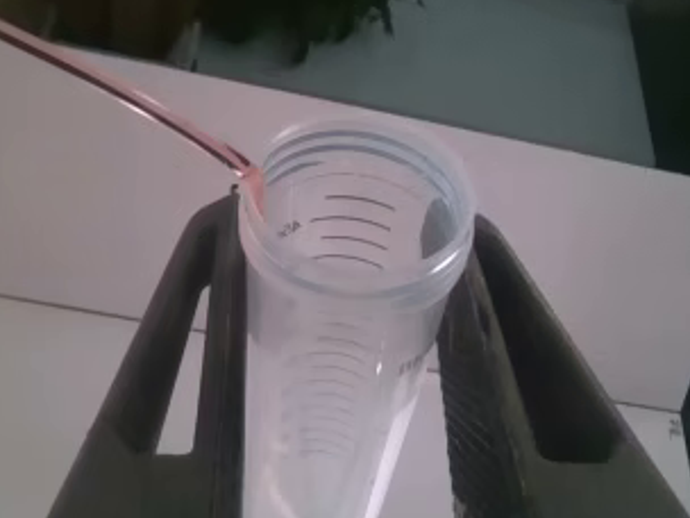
Q: Depth comparison between the point at (x=439, y=26) and the point at (x=675, y=357): which is farther?
A: point at (x=439, y=26)
Q: Depth comparison between the point at (x=502, y=187) and the point at (x=604, y=135): which is farther?
A: point at (x=604, y=135)
Q: Depth comparison between the point at (x=663, y=53) and the point at (x=76, y=10): which is farther?
A: point at (x=663, y=53)
Q: How far would I have to move to get from the point at (x=604, y=135) to the point at (x=675, y=357) in a straight line? I need it in metres.
A: 2.91
Q: Range to the point at (x=157, y=19)? I need it in metres.
A: 3.35
Q: Now find how far the point at (x=76, y=10) is from the point at (x=502, y=187). I need it in metres.
A: 2.78
